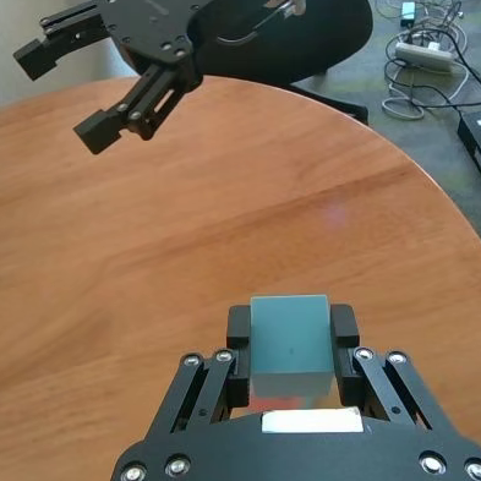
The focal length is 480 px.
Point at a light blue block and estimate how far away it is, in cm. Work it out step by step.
Position in the image: (289, 324)
Endpoints: (290, 297), (293, 396)
Size in pixels = √((293 − 290)² + (396 − 297)²) = 99 px
Real size ≈ 3.6 cm
Distance = focal length × real size / size in pixels = 480 × 3.6 / 99 = 17.5 cm
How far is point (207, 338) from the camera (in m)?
0.288
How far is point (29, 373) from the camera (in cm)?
28.9
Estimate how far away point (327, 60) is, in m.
1.138
